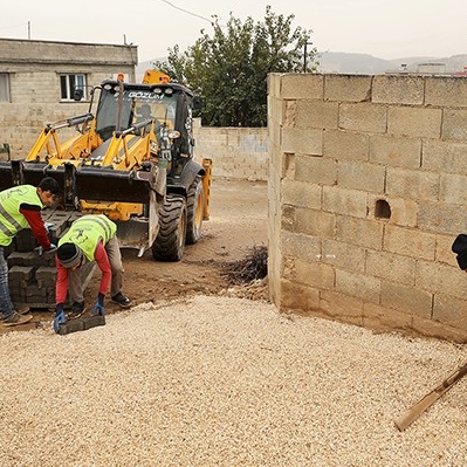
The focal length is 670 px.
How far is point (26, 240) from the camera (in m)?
7.41
